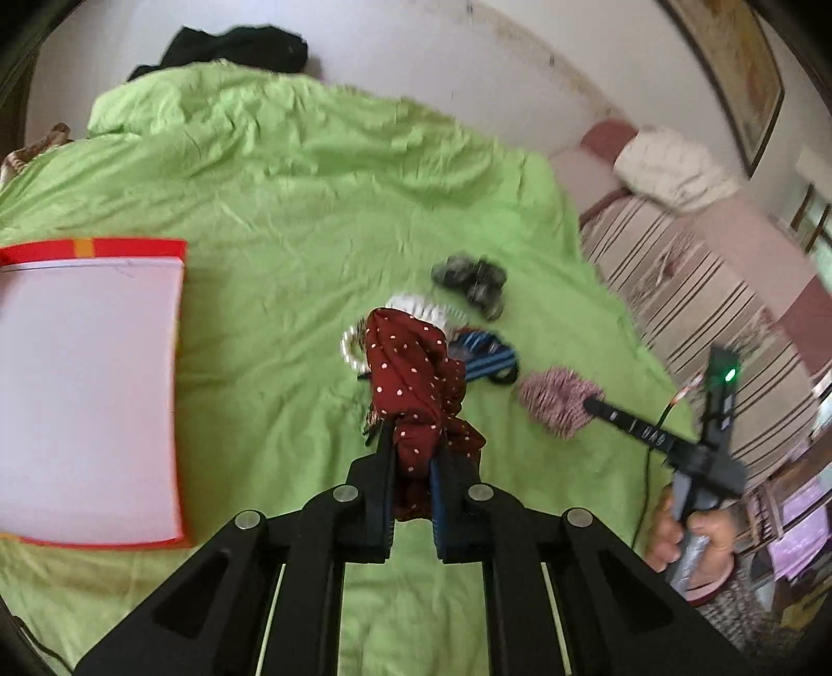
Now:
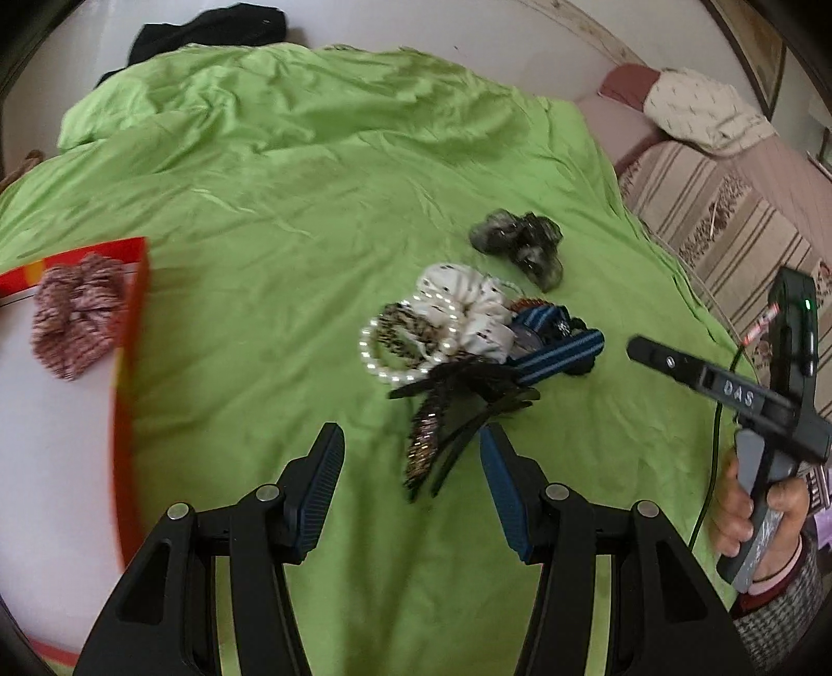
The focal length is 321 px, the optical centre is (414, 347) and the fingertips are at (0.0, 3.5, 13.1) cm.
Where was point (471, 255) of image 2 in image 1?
[431, 288]
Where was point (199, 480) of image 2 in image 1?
[226, 418]
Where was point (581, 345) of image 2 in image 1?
[498, 359]
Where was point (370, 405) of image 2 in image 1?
[344, 383]
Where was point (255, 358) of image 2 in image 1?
[268, 344]
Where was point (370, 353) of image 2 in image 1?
[347, 350]
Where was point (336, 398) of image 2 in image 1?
[322, 376]
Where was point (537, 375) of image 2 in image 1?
[465, 379]
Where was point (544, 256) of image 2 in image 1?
[488, 294]
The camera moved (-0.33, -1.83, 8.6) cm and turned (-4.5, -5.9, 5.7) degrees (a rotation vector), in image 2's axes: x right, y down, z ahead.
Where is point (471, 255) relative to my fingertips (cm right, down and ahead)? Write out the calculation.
Same point in image 1: (431, 288)
Lens distortion: too large to triangulate
Depth ≈ 30.5 cm
Right of the camera ≈ 5.7 cm
Down from the camera ≈ -9.1 cm
From the fingertips = (right, down, depth) - fingertips = (5.7, -9.1, 30.5) - (0.0, 3.5, 13.1) = (5.7, -12.6, 17.4) cm
Between the fingers? no
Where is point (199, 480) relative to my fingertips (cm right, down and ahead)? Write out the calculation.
Same point in image 1: (226, 418)
Lens distortion: too large to triangulate
Depth ≈ 11.6 cm
Right of the camera ≈ -10.0 cm
Down from the camera ≈ 6.2 cm
From the fingertips = (right, down, depth) - fingertips = (-10.0, 6.2, 11.6) - (0.0, 3.5, 13.1) = (-10.0, 2.7, -1.5) cm
Between the fingers? no
